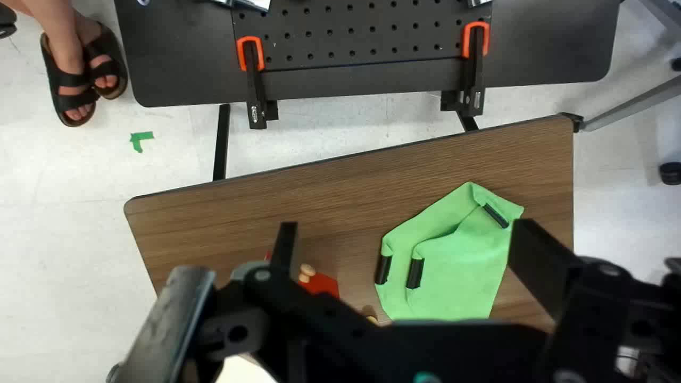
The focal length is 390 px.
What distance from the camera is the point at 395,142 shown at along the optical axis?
1.191 meters

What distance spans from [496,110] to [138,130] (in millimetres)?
1082

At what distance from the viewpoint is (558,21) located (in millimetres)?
476

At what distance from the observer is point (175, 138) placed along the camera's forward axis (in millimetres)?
1177

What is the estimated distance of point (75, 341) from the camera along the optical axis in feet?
4.655

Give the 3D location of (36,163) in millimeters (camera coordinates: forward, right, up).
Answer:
(1201, -935, 92)

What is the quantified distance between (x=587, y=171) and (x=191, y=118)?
1267 mm

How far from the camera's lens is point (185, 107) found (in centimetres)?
114.6

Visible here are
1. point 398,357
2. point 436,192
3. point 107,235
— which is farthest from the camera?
point 107,235

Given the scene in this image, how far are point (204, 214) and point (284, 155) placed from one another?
66.2cm

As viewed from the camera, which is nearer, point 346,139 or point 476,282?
point 476,282

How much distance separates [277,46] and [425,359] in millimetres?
460

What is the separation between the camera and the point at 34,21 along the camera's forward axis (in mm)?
1055

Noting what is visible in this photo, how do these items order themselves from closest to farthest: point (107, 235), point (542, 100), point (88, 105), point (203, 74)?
point (203, 74)
point (88, 105)
point (542, 100)
point (107, 235)

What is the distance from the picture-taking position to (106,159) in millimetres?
1200

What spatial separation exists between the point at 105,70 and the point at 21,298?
36.07 inches

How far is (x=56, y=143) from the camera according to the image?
3.874 feet

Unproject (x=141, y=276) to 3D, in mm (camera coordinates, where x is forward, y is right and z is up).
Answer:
(1339, -685, -288)

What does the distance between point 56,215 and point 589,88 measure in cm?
171.6

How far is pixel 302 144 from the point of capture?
1.191 meters

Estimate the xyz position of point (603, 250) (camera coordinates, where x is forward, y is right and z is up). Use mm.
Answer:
(1382, 928, -205)

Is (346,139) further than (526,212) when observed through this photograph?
Yes

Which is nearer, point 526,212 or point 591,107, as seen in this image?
point 526,212
